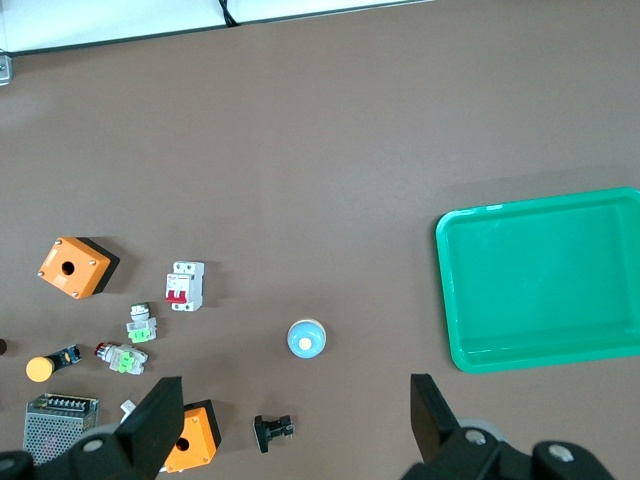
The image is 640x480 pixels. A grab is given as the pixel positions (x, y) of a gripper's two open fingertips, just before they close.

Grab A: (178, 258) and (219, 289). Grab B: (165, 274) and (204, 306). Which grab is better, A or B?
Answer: B

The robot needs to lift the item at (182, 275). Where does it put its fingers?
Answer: [[165, 285], [205, 291]]

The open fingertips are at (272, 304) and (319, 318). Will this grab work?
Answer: No

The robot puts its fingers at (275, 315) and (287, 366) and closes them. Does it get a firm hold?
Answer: No

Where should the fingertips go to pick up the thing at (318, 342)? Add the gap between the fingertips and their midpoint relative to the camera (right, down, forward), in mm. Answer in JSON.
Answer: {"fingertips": [[284, 328], [330, 344]], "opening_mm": 81, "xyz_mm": [-25, 158, 645]}

